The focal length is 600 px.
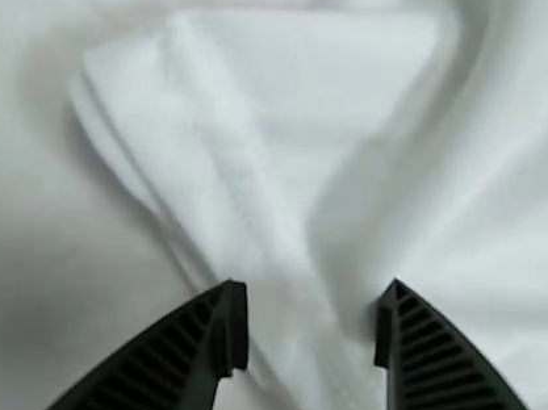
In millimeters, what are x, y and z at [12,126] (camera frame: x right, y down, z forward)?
(-52, -15, 118)

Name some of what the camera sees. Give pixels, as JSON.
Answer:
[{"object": "white shirt", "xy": [288, 99]}]

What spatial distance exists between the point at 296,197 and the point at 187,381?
5.8cm

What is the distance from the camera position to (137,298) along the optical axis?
13.9 cm

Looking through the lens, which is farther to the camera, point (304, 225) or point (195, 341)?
point (304, 225)

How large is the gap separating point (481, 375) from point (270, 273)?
61 mm

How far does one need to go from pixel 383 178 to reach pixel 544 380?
75 mm

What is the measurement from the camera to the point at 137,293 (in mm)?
138

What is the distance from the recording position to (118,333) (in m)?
0.140

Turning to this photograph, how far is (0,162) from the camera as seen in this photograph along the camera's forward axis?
11.9 centimetres

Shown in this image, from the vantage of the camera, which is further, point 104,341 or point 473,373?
point 104,341

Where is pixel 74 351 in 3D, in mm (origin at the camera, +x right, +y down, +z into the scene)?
(-47, 34, 139)

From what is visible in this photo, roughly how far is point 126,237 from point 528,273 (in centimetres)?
10.1

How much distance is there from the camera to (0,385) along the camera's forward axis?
5.46 inches

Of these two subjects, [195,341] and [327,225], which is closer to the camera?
[195,341]

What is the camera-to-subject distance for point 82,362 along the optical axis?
0.141 metres

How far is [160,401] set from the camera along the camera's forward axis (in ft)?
0.307

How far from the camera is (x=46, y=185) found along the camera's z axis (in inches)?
4.91
